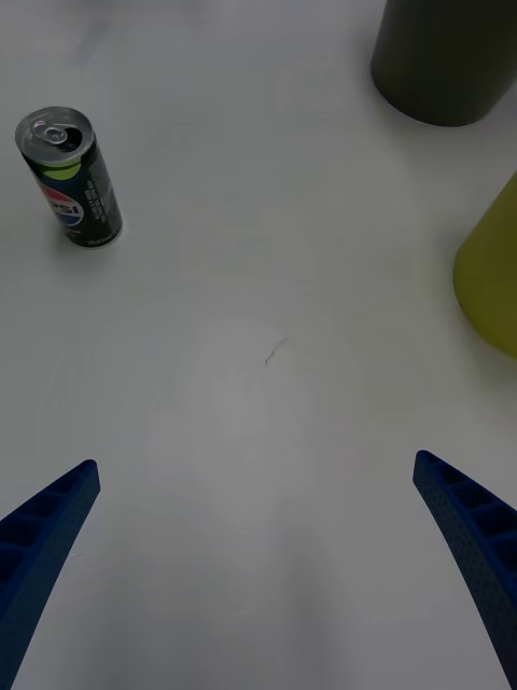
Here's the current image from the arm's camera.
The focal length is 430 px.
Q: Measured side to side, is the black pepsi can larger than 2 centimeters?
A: Yes.
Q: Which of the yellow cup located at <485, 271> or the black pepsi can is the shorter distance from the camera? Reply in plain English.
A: The black pepsi can, by the look of it.
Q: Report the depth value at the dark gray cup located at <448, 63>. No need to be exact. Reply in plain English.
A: The camera is 41 centimeters from the dark gray cup located at <448, 63>.
